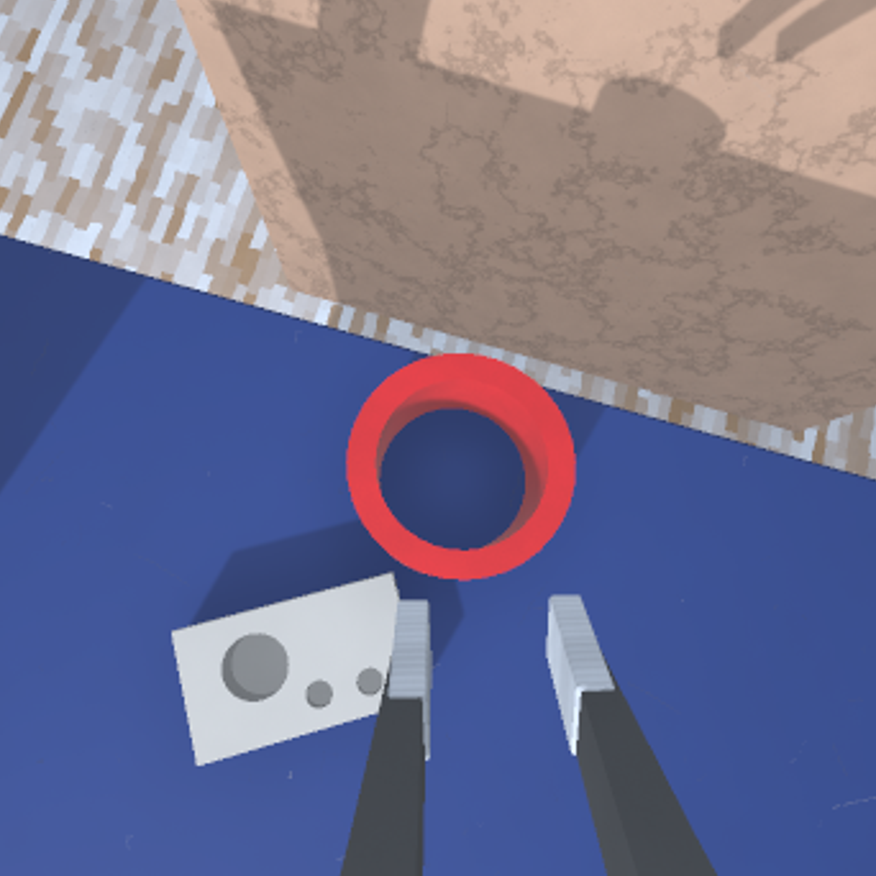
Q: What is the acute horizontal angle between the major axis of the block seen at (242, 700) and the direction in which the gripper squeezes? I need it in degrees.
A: about 13 degrees
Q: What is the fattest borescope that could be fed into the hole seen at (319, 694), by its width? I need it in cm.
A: about 1.2 cm
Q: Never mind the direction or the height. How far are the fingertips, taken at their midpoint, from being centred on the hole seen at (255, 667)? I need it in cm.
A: about 9.1 cm
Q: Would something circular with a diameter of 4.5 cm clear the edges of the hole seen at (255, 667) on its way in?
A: no
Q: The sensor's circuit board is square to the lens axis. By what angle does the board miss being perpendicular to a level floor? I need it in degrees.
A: about 77 degrees
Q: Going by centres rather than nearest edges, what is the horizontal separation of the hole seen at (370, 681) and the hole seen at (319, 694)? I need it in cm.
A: about 2.3 cm
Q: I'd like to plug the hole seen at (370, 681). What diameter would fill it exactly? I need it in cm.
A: about 1.2 cm
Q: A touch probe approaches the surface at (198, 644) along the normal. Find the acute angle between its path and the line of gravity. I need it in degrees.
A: about 0 degrees
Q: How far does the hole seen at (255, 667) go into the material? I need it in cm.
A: about 1.5 cm
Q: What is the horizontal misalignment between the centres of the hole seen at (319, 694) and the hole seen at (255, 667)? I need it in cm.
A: about 3.1 cm
